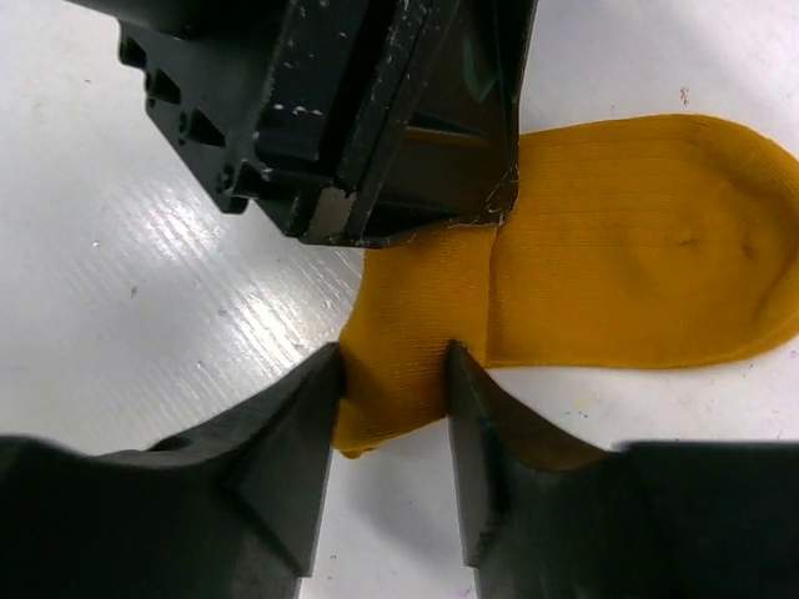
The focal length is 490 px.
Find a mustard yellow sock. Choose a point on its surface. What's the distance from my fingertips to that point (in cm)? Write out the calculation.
Where the fingertips would meet: at (392, 358), depth ≈ 14.9 cm
Mustard yellow sock: at (644, 248), depth ≈ 16.0 cm
Forward = object depth − fingertip depth = 16.0 − 14.9 = 1.1 cm
Right of the fingertips ≈ 8.2 cm
Down from the fingertips ≈ -3.4 cm
Total distance = √(forward² + right² + down²) = √(1.1² + 8.2² + (-3.4)²) = 8.9 cm
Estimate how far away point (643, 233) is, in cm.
16.0
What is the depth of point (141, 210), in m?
0.178
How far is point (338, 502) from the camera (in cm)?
17.2
